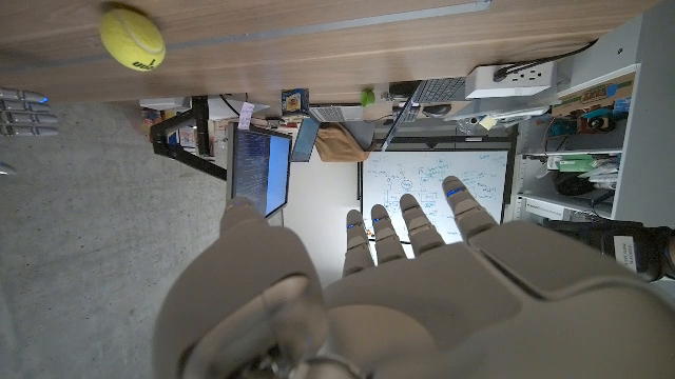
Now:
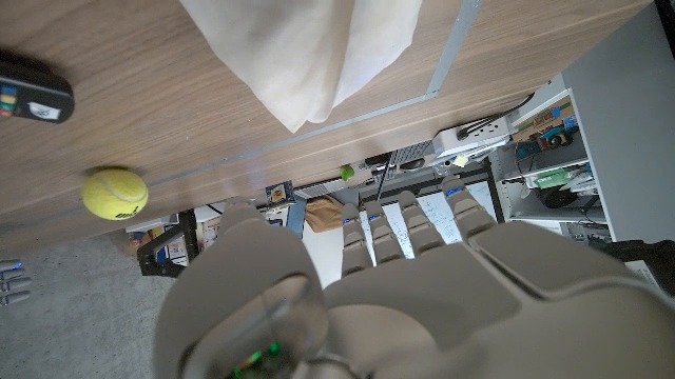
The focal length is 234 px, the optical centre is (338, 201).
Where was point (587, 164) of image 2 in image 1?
[619, 156]
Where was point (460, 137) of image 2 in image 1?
[496, 77]
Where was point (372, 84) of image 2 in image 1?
out of view
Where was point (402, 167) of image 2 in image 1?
[425, 110]
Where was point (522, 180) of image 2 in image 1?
[544, 159]
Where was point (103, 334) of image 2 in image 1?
[118, 198]
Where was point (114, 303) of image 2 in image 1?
[127, 174]
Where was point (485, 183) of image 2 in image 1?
[505, 153]
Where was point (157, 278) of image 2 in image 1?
[168, 161]
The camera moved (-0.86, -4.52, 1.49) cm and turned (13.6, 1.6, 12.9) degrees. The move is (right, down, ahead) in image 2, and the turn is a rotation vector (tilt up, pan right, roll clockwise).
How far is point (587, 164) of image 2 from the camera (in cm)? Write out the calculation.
Same point in image 1: (619, 156)
Lens distortion: small
Without the rotation = (619, 156) rotated by (-13.6, -1.6, -12.9) degrees = (582, 156)
Disparity in y = 156 - 164 = -8 px, too small to triangulate
Depth ~ 123.6 cm
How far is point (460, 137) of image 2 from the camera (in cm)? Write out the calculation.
Same point in image 1: (496, 77)
Lens distortion: small, but non-square pixels can throw off triangulation
Depth ~ 50.7 cm
